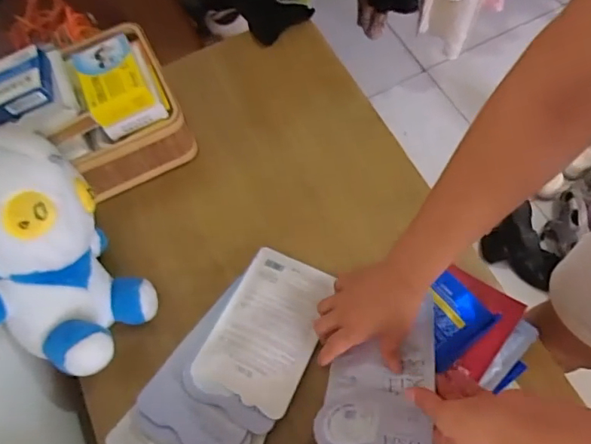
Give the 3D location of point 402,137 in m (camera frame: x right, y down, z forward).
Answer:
(0.303, -0.237, 1.365)

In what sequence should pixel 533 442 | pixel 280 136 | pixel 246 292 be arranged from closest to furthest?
pixel 533 442 < pixel 246 292 < pixel 280 136

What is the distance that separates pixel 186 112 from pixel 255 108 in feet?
0.341

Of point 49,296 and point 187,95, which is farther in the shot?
point 187,95

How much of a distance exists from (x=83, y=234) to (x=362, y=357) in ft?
1.122

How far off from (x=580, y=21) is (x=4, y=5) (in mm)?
1162

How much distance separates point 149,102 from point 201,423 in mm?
379

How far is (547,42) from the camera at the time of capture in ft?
1.061

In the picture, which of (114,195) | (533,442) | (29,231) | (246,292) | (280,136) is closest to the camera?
(533,442)

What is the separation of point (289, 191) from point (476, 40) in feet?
3.415

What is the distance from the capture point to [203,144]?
70.8cm

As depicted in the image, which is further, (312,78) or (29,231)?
(312,78)

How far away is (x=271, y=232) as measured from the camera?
0.640m

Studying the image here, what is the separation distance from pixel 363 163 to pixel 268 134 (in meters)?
0.151

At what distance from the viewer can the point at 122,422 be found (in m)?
0.551

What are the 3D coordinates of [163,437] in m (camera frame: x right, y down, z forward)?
(-0.141, 0.231, 0.519)

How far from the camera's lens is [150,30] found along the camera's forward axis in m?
1.202

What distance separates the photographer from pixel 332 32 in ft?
4.261

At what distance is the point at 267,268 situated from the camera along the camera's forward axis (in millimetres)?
611

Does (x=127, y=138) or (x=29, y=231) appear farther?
(x=127, y=138)

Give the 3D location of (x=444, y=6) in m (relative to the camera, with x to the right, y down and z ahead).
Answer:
(0.349, -0.505, 1.137)

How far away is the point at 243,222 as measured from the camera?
651 mm

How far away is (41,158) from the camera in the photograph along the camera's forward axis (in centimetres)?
49.6
